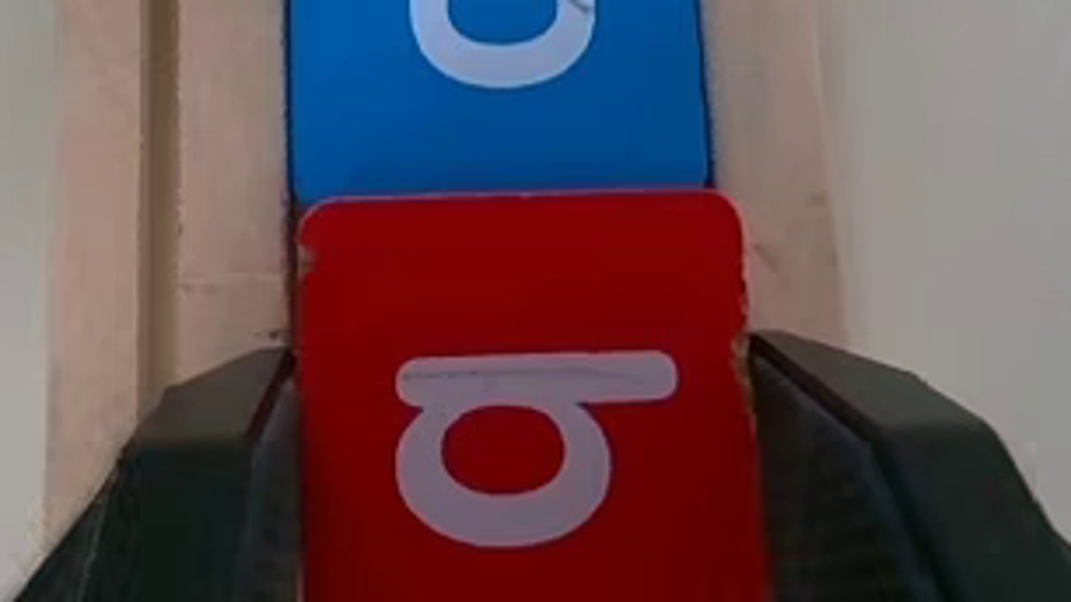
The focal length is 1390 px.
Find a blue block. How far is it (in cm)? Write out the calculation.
Location: (495, 26)
Opposite edges: (291, 21), (693, 1)
Size in pixels = √((693 - 291)² + (21 - 1)²) = 402 px
True size ≈ 3.3 cm
Distance from the camera = focal length × true size / size in pixels = 1390 × 3.3 / 402 = 11.4 cm
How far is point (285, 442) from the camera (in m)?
0.091
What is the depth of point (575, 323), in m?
0.098
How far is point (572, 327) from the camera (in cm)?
9.8
